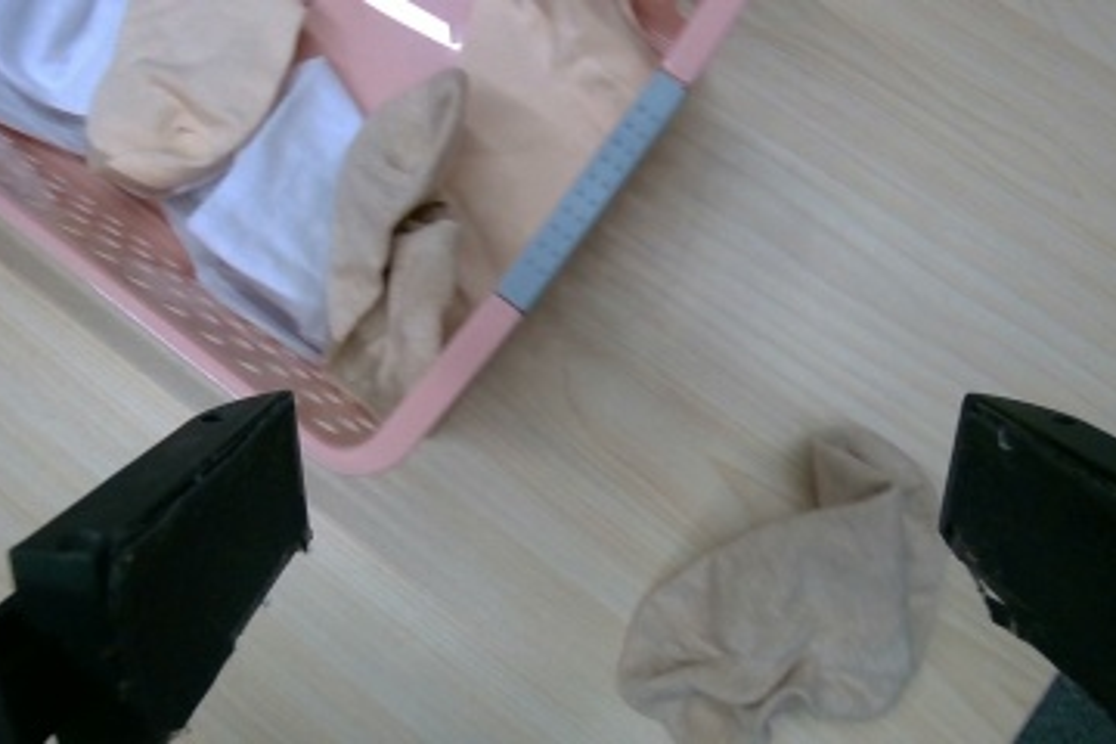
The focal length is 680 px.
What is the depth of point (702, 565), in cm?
25.4
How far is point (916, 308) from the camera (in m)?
0.260
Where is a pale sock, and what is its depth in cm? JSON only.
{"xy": [51, 38], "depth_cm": 27.8}
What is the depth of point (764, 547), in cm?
25.0
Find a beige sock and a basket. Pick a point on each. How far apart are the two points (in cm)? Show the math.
Beige sock: at (785, 627), depth ~ 24.9 cm
Basket: at (54, 203), depth ~ 22.3 cm
Offset across the image ~ 29.4 cm
Depth offset = 24.9 - 22.3 = 2.6 cm
Total distance = sqrt(offset across the image**2 + depth offset**2) = sqrt(29.4**2 + 2.6**2) = 29.5 cm
